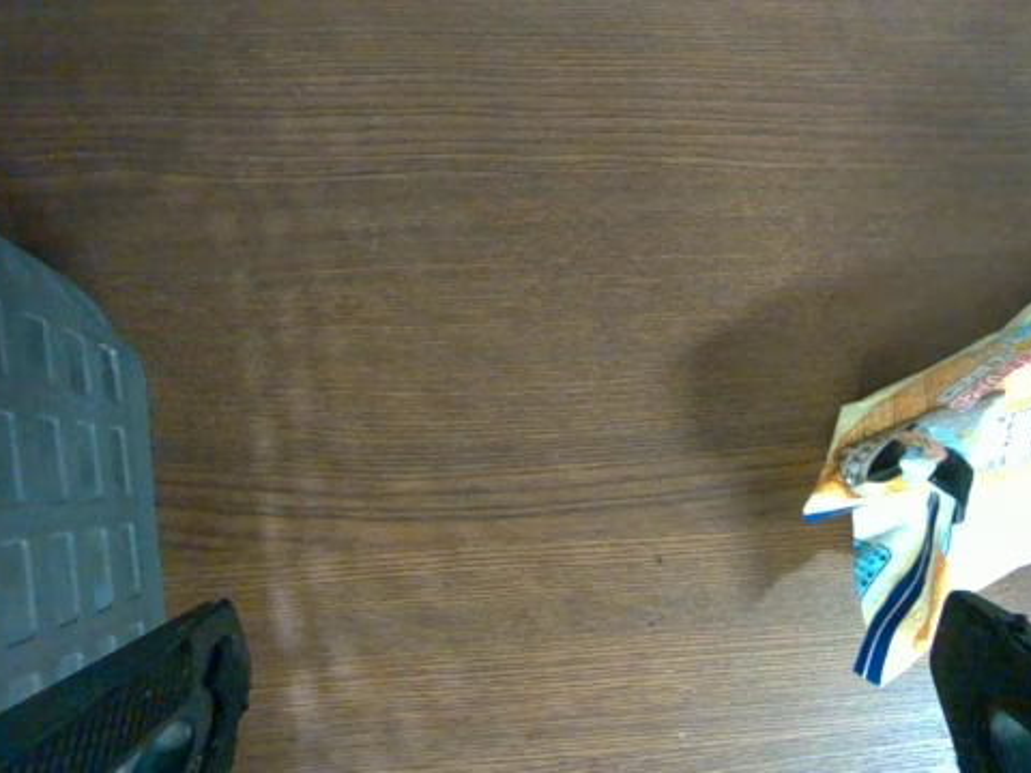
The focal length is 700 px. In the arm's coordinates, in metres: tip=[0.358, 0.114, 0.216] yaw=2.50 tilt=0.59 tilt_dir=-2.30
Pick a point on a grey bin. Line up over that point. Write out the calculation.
Grey bin: pixel (31, 533)
Going straight down, the gripper lands at: (560, 528)
Error right in the image ≈ -0.165 m
Error up in the image ≈ 0.003 m
Image right, in the arm's axes = (cos(yaw), sin(yaw)) = (cos(2.50), sin(2.50)) = (-0.801, 0.598)
Image up, in the arm's axes = (-sin(yaw), cos(yaw)) = (-0.598, -0.801)
Move = error right · image right + error up · image up = -0.165 · (-0.801, 0.598) + 0.003 · (-0.598, -0.801) = (0.130, -0.101) m
New position = tip + move = (0.358, 0.114) + (0.130, -0.101) = (0.488, 0.013) m
Distance to move = √(0.130² + (-0.101)²) = 0.165 m
Lined up already (within 0.02 m)? 0.165 ≥ 0.02, so no
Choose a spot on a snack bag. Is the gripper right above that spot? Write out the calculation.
Snack bag: pixel (1025, 458)
Going straight down, the gripper lands at: (560, 528)
Error right in the image ≈ 0.199 m
Error up in the image ≈ 0.033 m
Image right, in the arm's axes = (cos(yaw), sin(yaw)) = (cos(2.50), sin(2.50)) = (-0.801, 0.598)
Image up, in the arm's axes = (-sin(yaw), cos(yaw)) = (-0.598, -0.801)
Move = error right · image right + error up · image up = 0.199 · (-0.801, 0.598) + 0.033 · (-0.598, -0.801) = (-0.179, 0.093) m
New position = tip + move = (0.358, 0.114) + (-0.179, 0.093) = (0.179, 0.207) m
Distance to move = √((-0.179)² + 0.093²) = 0.202 m
Lined up (within 0.02 m)? 0.202 ≥ 0.02, so no
